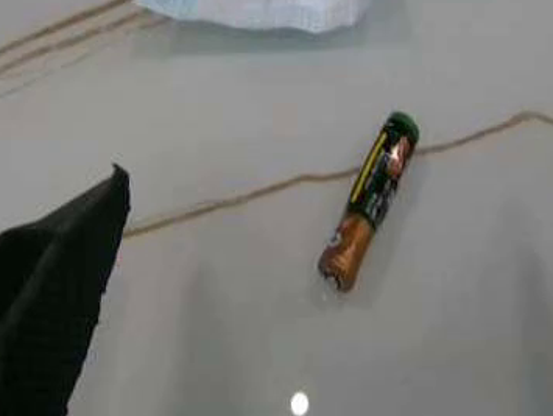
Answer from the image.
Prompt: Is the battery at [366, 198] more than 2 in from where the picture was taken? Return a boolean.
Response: True

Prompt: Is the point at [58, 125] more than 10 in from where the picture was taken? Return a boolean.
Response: False

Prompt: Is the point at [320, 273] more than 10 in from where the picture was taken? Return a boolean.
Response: False

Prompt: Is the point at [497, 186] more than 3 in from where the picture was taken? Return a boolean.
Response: True

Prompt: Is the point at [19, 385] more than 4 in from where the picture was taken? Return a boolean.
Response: False

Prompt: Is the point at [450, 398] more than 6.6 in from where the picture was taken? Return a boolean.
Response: False

